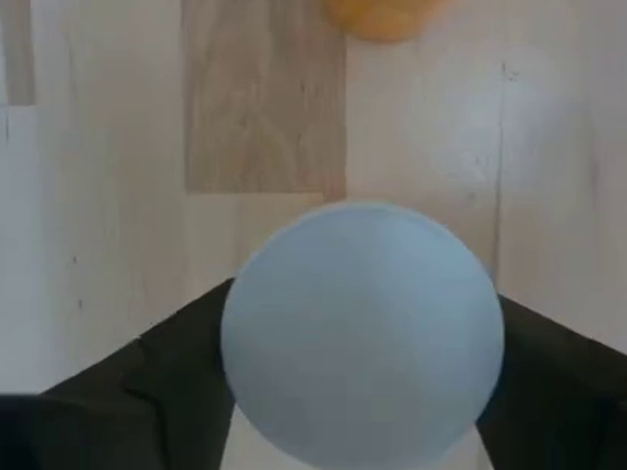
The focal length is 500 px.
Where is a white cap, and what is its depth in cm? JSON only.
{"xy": [364, 329], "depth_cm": 7.9}
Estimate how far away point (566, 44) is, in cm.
13.3
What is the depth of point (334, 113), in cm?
13.9
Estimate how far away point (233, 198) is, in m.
0.14
